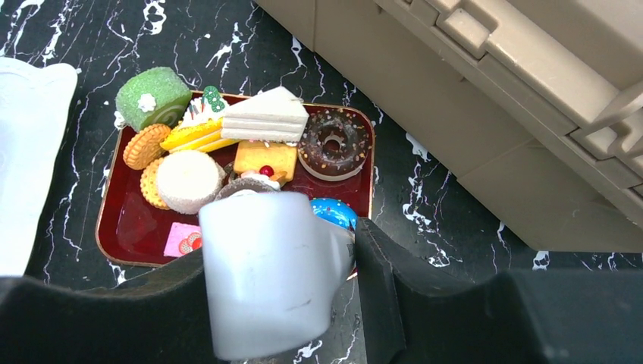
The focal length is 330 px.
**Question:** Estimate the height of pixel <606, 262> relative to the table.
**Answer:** About 0.0 inches.

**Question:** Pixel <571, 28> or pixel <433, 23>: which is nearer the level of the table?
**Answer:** Pixel <433, 23>.

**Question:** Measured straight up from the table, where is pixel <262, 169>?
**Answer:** About 1.3 inches.

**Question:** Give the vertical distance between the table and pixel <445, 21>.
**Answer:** About 7.0 inches.

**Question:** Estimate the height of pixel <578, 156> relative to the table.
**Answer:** About 6.5 inches.

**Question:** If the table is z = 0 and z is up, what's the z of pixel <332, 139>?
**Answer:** About 1.0 inches.

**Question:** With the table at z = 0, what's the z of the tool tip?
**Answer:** About 6.6 inches.

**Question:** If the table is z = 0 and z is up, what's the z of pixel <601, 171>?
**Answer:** About 6.6 inches.

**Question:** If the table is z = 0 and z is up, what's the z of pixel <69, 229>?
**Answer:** About 0.0 inches.

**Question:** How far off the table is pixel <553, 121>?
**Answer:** About 6.8 inches.

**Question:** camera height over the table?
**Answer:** About 12.5 inches.

